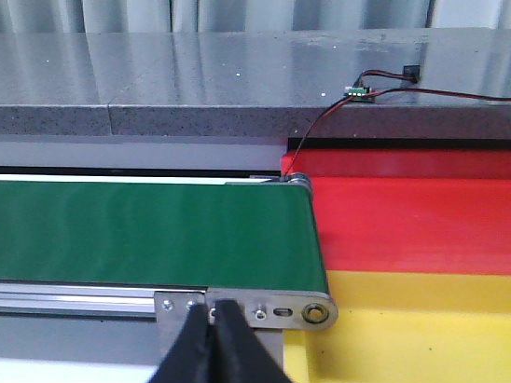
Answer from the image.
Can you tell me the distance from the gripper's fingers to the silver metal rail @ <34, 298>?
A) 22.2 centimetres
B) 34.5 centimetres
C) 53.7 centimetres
A
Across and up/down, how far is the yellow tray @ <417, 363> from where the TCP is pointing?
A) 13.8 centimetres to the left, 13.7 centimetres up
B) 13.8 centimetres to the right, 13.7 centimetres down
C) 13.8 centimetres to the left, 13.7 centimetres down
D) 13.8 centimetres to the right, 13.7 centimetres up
B
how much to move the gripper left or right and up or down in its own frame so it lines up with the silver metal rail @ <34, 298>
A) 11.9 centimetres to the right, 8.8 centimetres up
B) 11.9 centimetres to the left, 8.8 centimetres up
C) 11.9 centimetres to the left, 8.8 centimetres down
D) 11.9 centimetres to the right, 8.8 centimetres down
C
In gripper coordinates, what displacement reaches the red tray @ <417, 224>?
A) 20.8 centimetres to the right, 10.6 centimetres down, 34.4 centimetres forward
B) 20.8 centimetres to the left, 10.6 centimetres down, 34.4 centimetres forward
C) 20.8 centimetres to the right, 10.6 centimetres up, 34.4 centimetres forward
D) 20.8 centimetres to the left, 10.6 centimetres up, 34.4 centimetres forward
A
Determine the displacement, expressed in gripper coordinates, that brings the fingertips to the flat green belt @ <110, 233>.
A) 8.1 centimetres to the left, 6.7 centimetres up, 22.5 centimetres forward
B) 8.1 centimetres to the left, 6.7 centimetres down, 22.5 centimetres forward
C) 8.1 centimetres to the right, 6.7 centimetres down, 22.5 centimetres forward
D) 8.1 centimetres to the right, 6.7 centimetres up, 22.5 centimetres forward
B
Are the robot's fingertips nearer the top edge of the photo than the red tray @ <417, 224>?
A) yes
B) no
B
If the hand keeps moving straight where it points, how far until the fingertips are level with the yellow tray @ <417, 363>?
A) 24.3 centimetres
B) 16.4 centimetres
B
